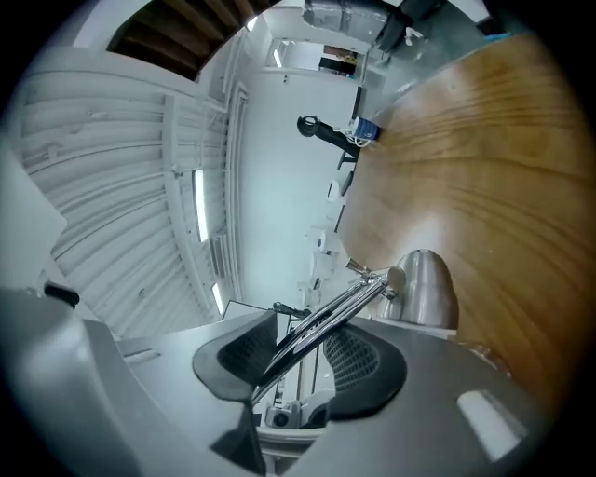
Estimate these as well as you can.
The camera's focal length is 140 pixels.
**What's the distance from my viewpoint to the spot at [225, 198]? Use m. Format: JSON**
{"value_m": 2.682}

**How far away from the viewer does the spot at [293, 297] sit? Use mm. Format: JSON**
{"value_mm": 4073}

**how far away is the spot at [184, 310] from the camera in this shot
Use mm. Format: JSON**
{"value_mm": 2080}

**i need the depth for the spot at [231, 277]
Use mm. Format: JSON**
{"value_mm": 3476}

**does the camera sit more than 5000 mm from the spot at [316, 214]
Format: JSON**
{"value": false}

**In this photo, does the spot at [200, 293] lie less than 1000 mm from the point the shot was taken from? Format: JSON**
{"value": false}

